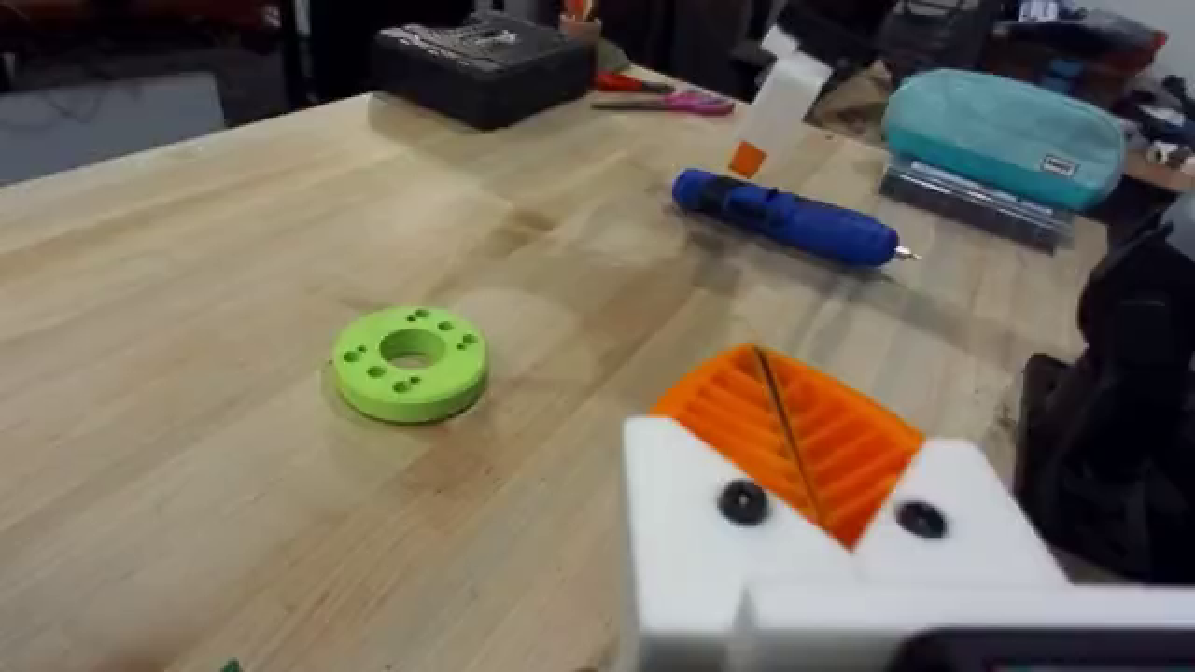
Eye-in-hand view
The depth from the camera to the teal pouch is 72 cm.
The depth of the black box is 69 cm.
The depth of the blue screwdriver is 59 cm.
